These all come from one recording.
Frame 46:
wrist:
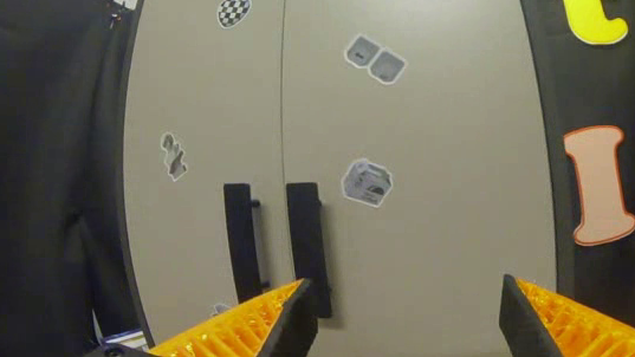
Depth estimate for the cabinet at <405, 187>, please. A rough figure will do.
33cm

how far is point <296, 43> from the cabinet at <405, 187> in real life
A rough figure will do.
21cm

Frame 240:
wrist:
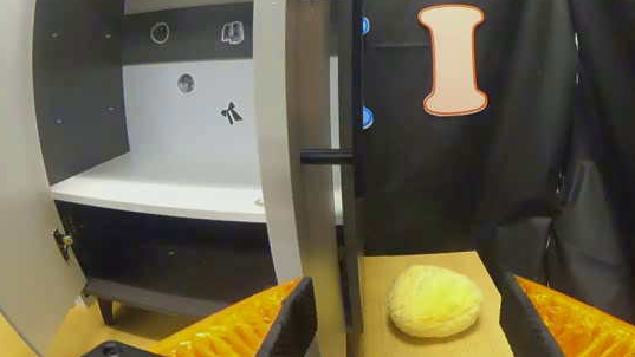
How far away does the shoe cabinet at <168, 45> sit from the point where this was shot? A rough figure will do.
65cm

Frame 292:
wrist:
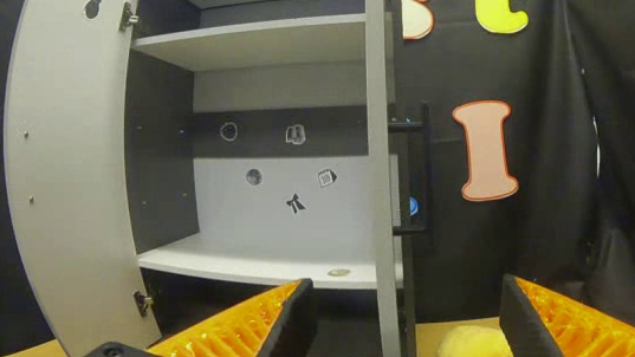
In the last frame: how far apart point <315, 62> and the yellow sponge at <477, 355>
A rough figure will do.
75cm

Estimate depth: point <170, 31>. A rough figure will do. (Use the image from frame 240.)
64cm

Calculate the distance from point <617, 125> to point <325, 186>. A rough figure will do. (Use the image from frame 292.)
73cm

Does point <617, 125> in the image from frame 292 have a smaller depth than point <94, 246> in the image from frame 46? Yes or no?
Yes

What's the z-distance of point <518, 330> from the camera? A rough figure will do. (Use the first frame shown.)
12cm

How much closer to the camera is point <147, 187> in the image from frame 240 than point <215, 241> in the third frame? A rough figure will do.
23cm

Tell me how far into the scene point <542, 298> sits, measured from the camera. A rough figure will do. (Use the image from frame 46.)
12cm

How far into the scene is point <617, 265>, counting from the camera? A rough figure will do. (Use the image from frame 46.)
69cm

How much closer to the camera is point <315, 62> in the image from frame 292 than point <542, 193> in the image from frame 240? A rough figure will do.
15cm

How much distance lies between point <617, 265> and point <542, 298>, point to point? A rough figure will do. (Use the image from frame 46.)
87cm

